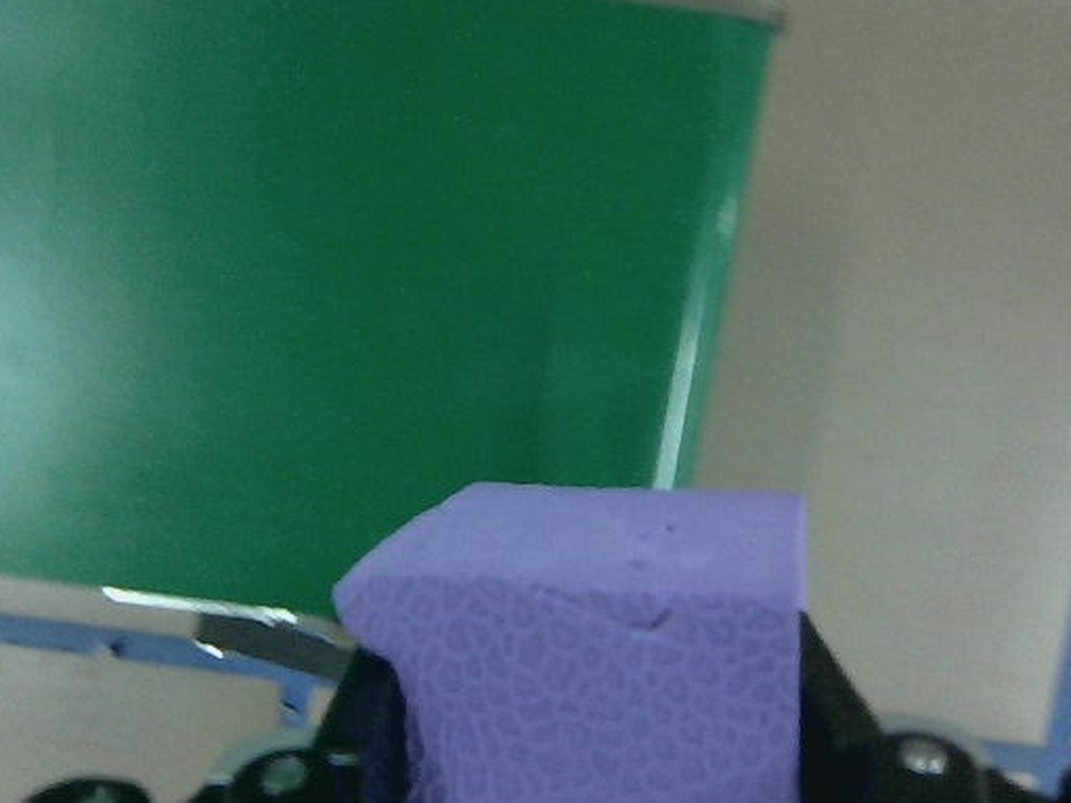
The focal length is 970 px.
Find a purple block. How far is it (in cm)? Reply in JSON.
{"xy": [589, 646], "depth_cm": 13.6}
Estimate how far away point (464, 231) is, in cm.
21.9
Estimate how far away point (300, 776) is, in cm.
10.8
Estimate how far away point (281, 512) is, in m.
0.222
